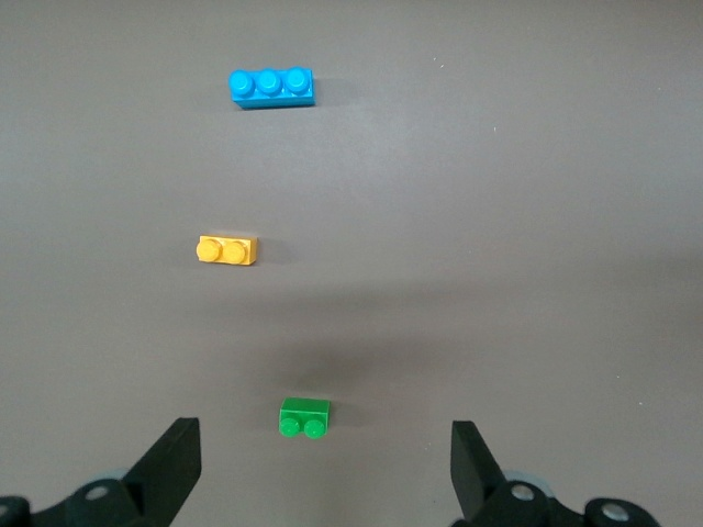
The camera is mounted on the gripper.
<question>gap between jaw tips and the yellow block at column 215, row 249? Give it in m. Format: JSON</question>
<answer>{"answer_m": 0.389}</answer>
